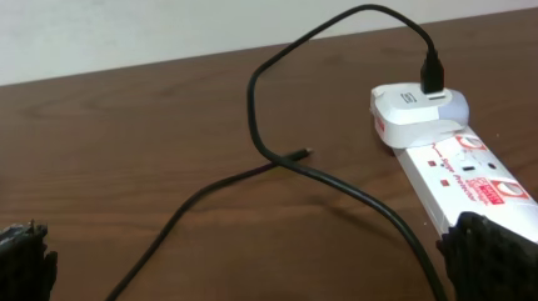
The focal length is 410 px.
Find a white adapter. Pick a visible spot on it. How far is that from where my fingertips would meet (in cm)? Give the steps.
Where the fingertips would meet: at (235, 259), depth ≈ 9.5 cm
White adapter: at (419, 118), depth ≈ 31.6 cm
Forward = object depth - fingertip depth = 31.6 - 9.5 = 22.1 cm
Right of the fingertips ≈ 14.3 cm
Down from the fingertips ≈ -2.9 cm
Total distance = √(forward² + right² + down²) = √(22.1² + 14.3² + (-2.9)²) = 26.5 cm
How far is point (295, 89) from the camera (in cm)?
49.0
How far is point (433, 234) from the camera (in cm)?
28.5
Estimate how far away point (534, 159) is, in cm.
33.0
